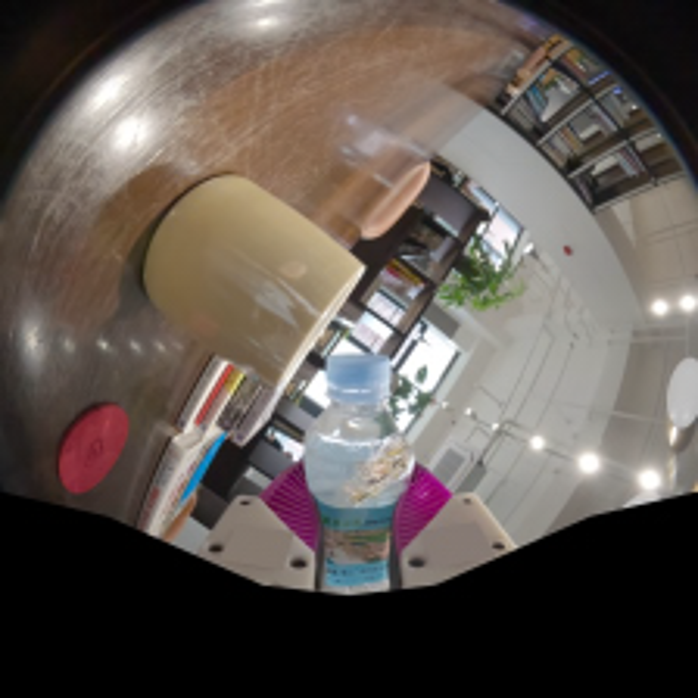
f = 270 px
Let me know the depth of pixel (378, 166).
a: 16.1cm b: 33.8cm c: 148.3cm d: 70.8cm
b
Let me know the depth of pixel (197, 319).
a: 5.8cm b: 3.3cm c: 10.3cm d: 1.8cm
c
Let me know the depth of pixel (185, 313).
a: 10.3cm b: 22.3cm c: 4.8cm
a
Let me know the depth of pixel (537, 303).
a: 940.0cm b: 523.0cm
b
